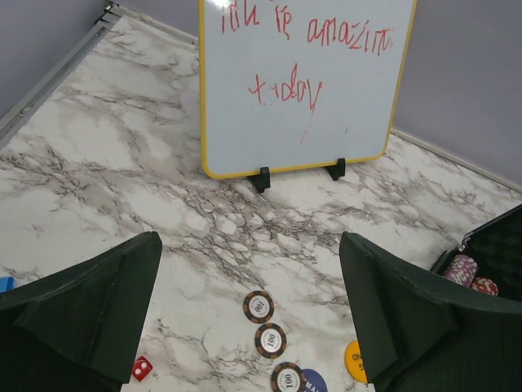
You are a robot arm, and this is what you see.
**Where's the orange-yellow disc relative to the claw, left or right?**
right

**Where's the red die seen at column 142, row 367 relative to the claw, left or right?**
left

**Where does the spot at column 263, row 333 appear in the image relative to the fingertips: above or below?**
below

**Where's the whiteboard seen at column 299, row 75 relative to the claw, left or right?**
right

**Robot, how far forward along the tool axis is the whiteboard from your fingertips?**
33.9 cm

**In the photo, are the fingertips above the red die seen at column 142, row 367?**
yes

